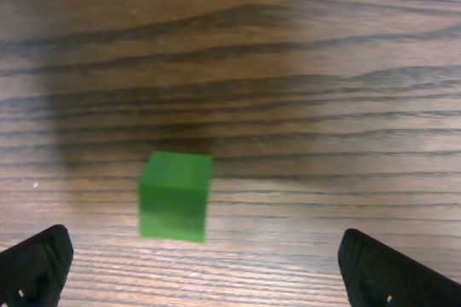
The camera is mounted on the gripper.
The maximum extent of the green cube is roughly 0.035 meters.
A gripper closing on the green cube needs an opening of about 0.024 meters.
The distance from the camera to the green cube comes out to 0.101 meters.
